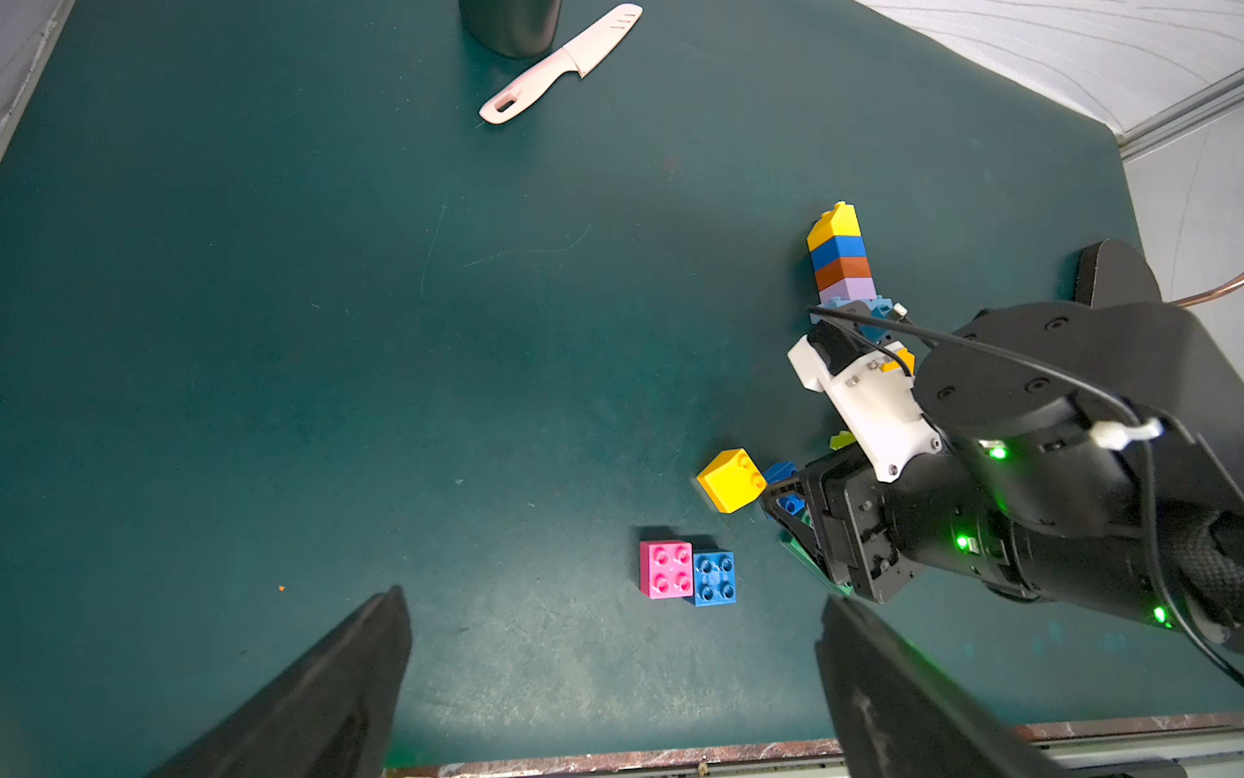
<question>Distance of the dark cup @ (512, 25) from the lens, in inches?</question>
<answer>12.9 in.</answer>
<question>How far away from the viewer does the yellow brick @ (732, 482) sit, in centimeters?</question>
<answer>31.1 cm.</answer>
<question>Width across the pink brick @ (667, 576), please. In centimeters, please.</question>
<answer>3.6 cm.</answer>
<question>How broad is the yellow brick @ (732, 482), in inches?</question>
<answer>1.5 in.</answer>
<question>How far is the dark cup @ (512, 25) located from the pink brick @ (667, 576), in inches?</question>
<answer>15.5 in.</answer>
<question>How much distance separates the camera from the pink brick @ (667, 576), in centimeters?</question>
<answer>29.4 cm.</answer>
